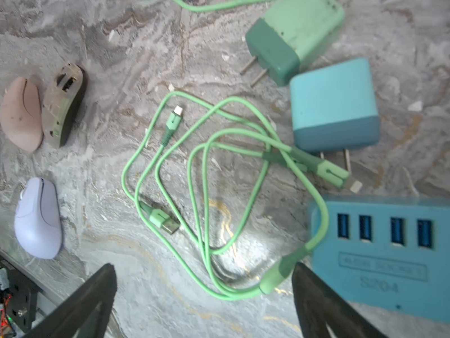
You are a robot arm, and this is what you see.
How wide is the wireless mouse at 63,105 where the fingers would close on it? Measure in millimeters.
47 mm
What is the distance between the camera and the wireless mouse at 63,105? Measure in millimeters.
245 mm
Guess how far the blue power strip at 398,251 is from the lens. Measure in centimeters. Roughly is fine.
10 cm
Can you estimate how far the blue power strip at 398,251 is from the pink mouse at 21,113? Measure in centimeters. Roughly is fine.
43 cm
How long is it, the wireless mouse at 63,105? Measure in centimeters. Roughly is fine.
11 cm
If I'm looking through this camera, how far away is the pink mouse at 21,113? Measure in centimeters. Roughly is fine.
28 cm
